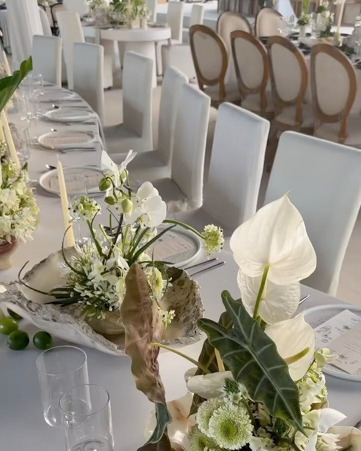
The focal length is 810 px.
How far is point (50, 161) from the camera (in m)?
3.444
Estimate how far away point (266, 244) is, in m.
1.571
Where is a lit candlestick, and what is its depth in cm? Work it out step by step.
Pixel: (64, 206)
Edge pixels: (57, 158), (70, 246)
Apparent size = √((70 - 57)² + (246 - 158)²) = 89 px
Physical size ≈ 24.5 cm
Distance = focal length · physical size / apparent size = 810 · 24.5 / 89 = 223.0 cm
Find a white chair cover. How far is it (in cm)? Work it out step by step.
Pixel: (237, 170)
Edge pixels: (218, 224), (248, 111)
Apparent size = √((248 - 218)² + (224 - 111)²) = 117 px
Physical size ≈ 48.3 cm
Distance = focal length · physical size / apparent size = 810 · 48.3 / 117 = 334.4 cm
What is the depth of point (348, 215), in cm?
283.1
